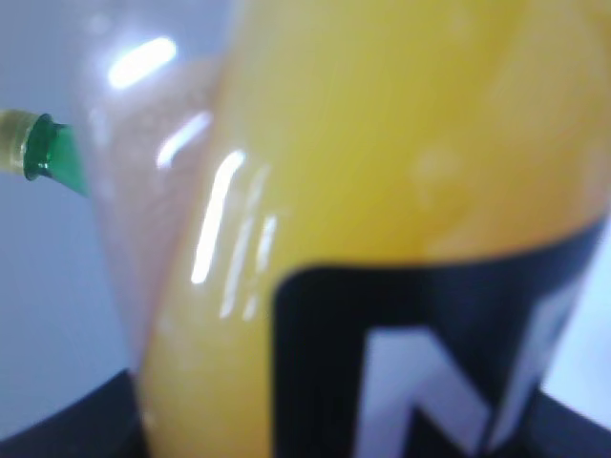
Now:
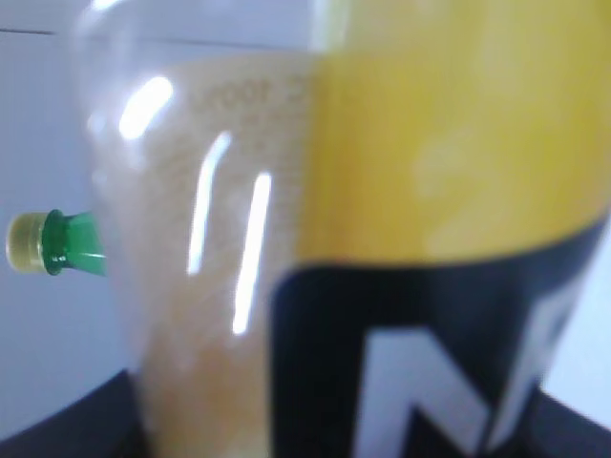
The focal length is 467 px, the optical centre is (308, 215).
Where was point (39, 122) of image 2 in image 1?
[45, 19]
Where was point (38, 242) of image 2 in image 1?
[23, 142]
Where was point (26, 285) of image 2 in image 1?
out of view
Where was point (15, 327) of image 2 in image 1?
out of view
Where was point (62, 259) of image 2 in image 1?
[43, 166]
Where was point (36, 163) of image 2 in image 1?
[31, 61]
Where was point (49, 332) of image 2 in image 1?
[1, 237]
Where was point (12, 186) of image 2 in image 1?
[0, 78]
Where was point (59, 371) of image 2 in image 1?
[3, 279]
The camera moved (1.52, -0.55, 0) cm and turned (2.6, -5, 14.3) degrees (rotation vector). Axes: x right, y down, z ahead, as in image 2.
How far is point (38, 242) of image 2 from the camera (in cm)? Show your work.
Match in image 1: (23, 142)
Lens distortion: small
With the camera's turn undone = (23, 142) rotated by (-2.6, 5, -14.3) degrees = (71, 230)
Shift in x = 71 - 38 = 33 px
Pixels from centre = 71 - 308 = -237 px
Depth = (focal length * move right - pixels from centre * move ahead) / shift = (467 * 1.52 - (-237) * 0) / 33 = (709.84 - 0) / 33 = 709.84 / 33 = 21.5 cm
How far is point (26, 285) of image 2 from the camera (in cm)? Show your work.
Match in image 1: out of view, so can't triangulate
Estimated depth: about 33.3 cm
